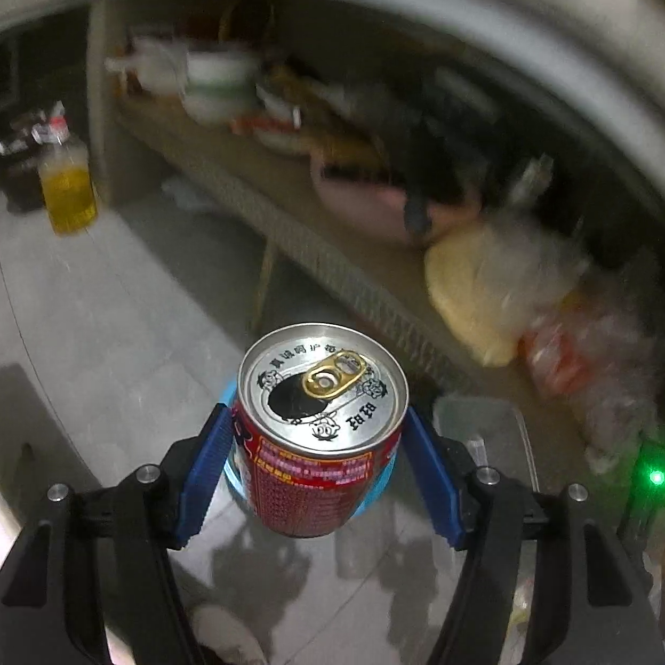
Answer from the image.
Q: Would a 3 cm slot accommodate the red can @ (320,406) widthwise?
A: no
